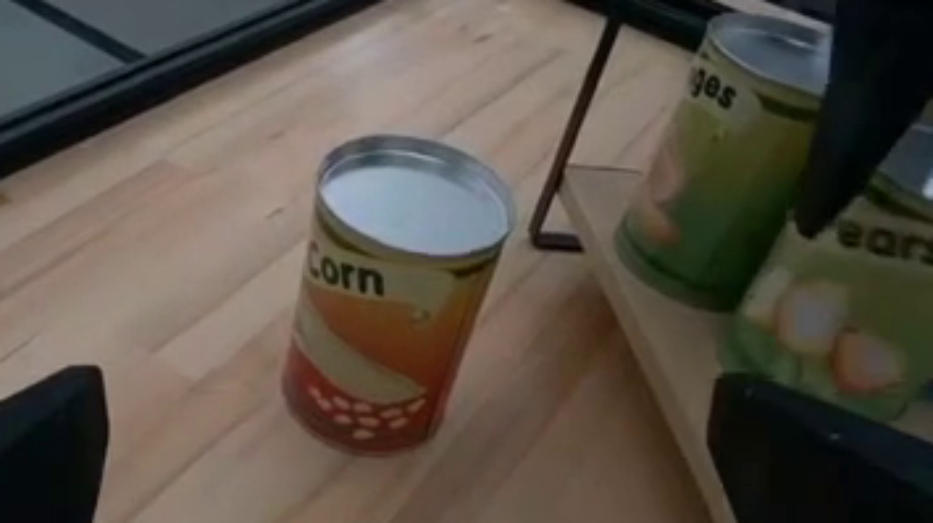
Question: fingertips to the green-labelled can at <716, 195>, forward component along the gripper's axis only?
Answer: 21.5 cm

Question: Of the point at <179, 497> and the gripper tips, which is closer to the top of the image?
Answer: The gripper tips

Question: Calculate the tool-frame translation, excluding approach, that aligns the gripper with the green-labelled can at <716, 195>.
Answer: Right by 12.7 cm, down by 2.7 cm

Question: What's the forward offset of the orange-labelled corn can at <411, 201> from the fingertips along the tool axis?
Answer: 17.8 cm

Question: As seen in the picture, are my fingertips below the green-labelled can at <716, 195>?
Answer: Yes

